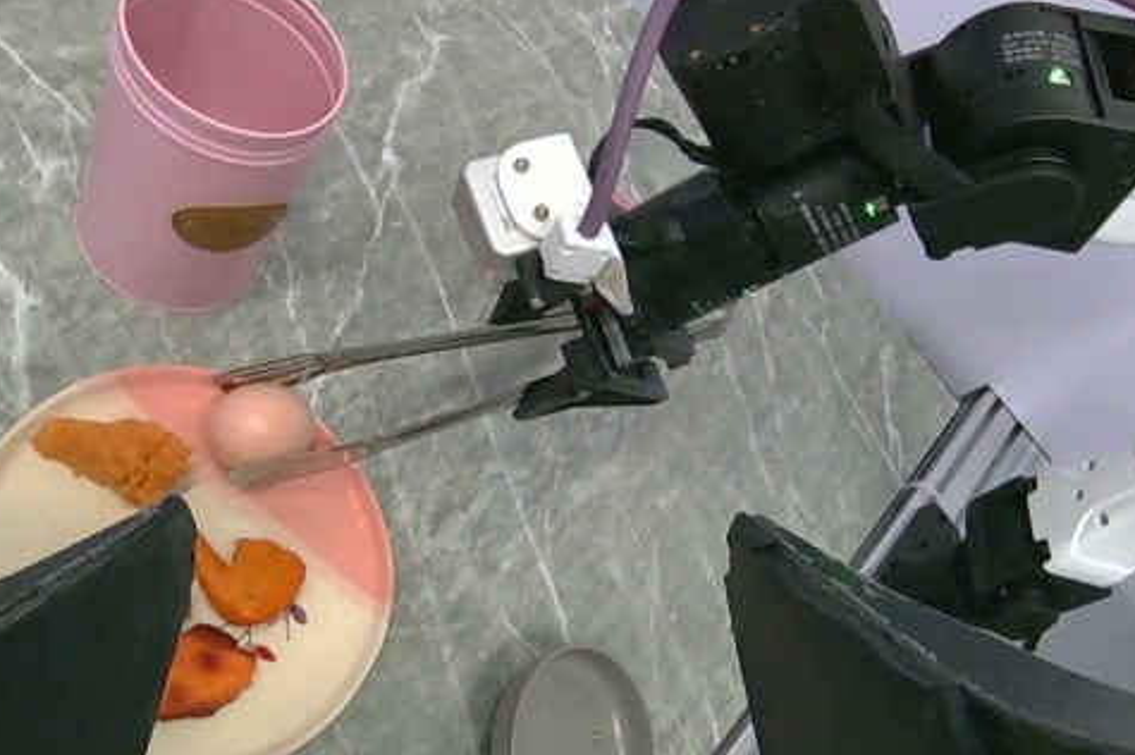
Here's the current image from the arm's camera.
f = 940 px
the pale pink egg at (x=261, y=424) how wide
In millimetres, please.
53 millimetres wide.

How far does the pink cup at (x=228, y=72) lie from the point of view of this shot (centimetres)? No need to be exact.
I'd estimate 49 centimetres.

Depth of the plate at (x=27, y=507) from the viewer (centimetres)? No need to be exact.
Approximately 44 centimetres.

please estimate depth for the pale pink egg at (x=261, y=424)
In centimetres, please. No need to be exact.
The pale pink egg at (x=261, y=424) sits about 48 centimetres away.

